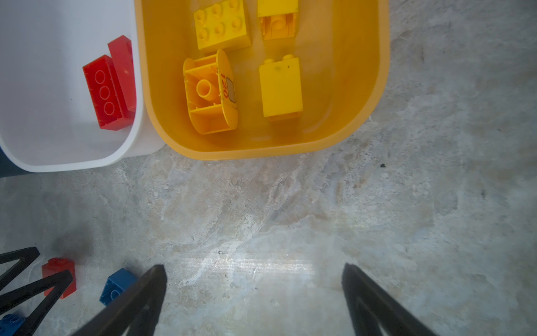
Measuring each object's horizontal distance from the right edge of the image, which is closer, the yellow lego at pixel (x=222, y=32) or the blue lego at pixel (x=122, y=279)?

the yellow lego

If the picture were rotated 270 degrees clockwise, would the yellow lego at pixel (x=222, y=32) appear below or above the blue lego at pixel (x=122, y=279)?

above

